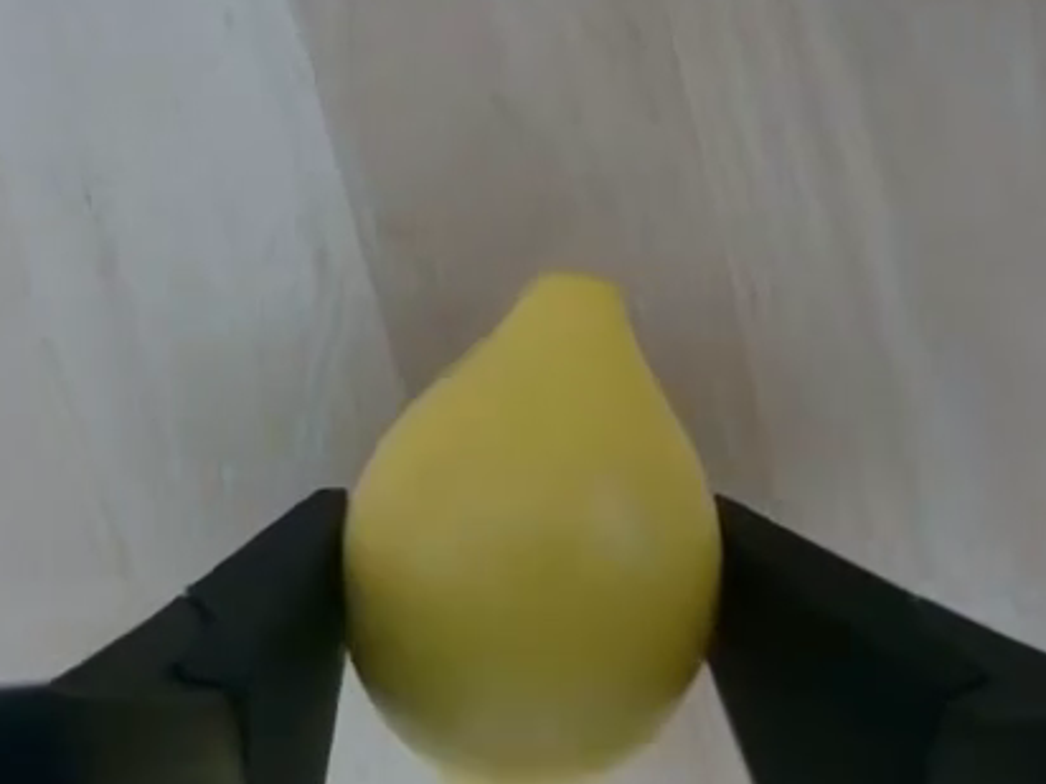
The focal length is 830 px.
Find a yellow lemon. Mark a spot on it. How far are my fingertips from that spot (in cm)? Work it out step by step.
Where the fingertips would meet: pixel (540, 541), depth: about 11.0 cm
Yellow lemon: pixel (531, 529), depth: about 8.0 cm
Ahead = object depth - fingertip depth = 8.0 - 11.0 = -3.0 cm
Right of the fingertips: about -0.4 cm
Down from the fingertips: about -0.6 cm
Distance = sqrt(ahead^2 + right^2 + down^2) = sqrt((-3.0)^2 + (-0.4)^2 + (-0.6)^2) = 3.1 cm
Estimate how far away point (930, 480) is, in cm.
11.4
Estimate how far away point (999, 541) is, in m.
0.115
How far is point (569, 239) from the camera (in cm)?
11.0
